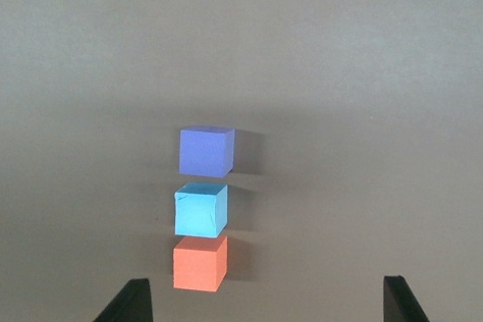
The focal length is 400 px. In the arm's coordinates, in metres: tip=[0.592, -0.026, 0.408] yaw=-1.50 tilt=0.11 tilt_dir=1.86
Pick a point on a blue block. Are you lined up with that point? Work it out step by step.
Blue block: pixel (202, 209)
Spot straight below the gripper: (315, 142)
Error right in the image ≈ -0.149 m
Error up in the image ≈ -0.084 m
Image right, in the arm's axes = (cos(yaw), sin(yaw)) = (cos(-1.50), sin(-1.50)) = (0.071, -0.997)
Image up, in the arm's axes = (-sin(yaw), cos(yaw)) = (0.997, 0.071)
Move = error right × image right + error up × image up = -0.149 × (0.071, -0.997) + (-0.084) × (0.997, 0.071) = (-0.094, 0.143) m
Target = tip + move = (0.592, -0.026) + (-0.094, 0.143) = (0.498, 0.117) m
Distance to move = √((-0.094)² + 0.143²) = 0.171 m
Lined up (within 0.02 m)? 0.171 ≥ 0.02, so no
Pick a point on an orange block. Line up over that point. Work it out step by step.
Orange block: pixel (199, 262)
Spot straight below the gripper: (315, 142)
Error right in the image ≈ -0.159 m
Error up in the image ≈ -0.161 m
Image right, in the arm's axes = (cos(yaw), sin(yaw)) = (cos(-1.50), sin(-1.50)) = (0.071, -0.997)
Image up, in the arm's axes = (-sin(yaw), cos(yaw)) = (0.997, 0.071)
Move = error right × image right + error up × image up = -0.159 × (0.071, -0.997) + (-0.161) × (0.997, 0.071) = (-0.172, 0.147) m
Target = tip + move = (0.592, -0.026) + (-0.172, 0.147) = (0.420, 0.121) m
Distance to move = √((-0.172)² + 0.147²) = 0.226 m
Already lined up (within 0.02 m)? 0.226 ≥ 0.02, so no
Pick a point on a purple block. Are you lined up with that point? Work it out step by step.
Purple block: pixel (208, 149)
Spot straight below the gripper: (315, 142)
Error right in the image ≈ -0.136 m
Error up in the image ≈ -0.001 m
Image right, in the arm's axes = (cos(yaw), sin(yaw)) = (cos(-1.50), sin(-1.50)) = (0.071, -0.997)
Image up, in the arm's axes = (-sin(yaw), cos(yaw)) = (0.997, 0.071)
Move = error right × image right + error up × image up = -0.136 × (0.071, -0.997) + (-0.001) × (0.997, 0.071) = (-0.011, 0.136) m
Target = tip + move = (0.592, -0.026) + (-0.011, 0.136) = (0.581, 0.110) m
Distance to move = √((-0.011)² + 0.136²) = 0.136 m
Lined up (within 0.02 m)? 0.136 ≥ 0.02, so no
